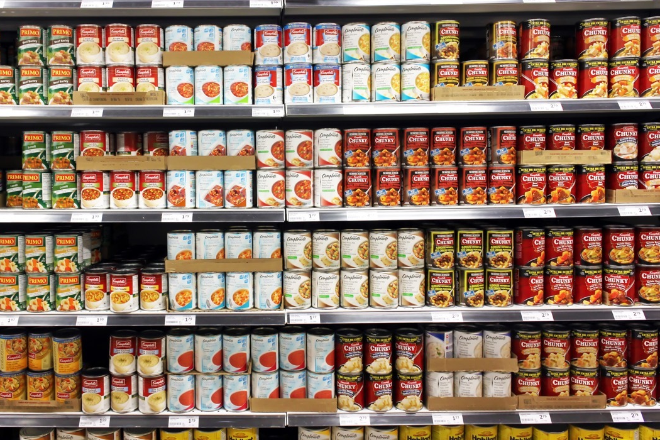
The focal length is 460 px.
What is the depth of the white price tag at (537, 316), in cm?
205.3
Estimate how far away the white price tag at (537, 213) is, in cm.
202.9
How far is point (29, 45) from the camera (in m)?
2.088
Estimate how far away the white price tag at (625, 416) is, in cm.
204.9
